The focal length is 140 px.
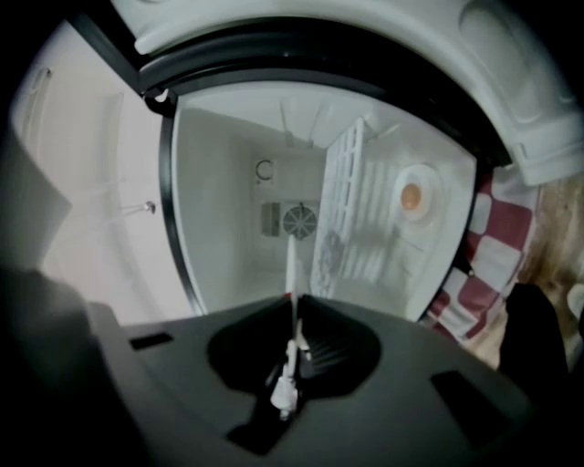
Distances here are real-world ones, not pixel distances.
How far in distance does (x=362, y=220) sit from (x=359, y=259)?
0.118 metres

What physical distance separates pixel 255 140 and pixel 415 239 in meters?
0.372

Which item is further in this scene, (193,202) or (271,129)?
(271,129)

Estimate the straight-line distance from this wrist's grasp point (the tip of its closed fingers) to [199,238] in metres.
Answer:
0.134

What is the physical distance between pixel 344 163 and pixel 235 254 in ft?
0.836

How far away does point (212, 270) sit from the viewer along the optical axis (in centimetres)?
18.8

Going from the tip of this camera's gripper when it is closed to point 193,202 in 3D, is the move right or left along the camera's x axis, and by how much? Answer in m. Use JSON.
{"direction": "left", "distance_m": 0.112}

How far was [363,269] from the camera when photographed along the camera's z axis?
38.6 cm

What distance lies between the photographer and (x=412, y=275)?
23.1 cm

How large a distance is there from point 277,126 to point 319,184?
171mm

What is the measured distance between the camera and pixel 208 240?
0.177 metres

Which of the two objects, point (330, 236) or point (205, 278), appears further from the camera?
point (330, 236)

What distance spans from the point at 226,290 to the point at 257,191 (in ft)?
0.731

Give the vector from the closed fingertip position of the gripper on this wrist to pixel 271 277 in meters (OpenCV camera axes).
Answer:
(-0.057, 0.079, 0.266)

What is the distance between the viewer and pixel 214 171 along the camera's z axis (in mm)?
171

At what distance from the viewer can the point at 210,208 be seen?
0.175 metres

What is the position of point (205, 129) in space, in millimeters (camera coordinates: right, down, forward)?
(-107, -122, 127)

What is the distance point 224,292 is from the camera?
0.725 ft

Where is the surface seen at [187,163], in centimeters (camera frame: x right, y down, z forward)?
(-11.6, -7.3, 11.9)

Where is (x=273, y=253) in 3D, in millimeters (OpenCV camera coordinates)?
(-56, 60, 366)

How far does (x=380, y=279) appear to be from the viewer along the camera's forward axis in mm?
345

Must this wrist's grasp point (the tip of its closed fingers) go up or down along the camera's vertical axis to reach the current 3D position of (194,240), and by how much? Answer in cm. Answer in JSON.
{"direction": "up", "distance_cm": 4.1}

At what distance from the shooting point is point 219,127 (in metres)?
0.145

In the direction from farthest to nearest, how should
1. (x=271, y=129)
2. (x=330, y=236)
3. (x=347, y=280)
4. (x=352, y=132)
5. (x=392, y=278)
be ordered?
(x=347, y=280)
(x=392, y=278)
(x=330, y=236)
(x=271, y=129)
(x=352, y=132)

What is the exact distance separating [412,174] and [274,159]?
1.003 ft

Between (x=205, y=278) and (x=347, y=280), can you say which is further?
(x=347, y=280)

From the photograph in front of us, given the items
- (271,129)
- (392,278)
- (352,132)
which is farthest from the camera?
(392,278)
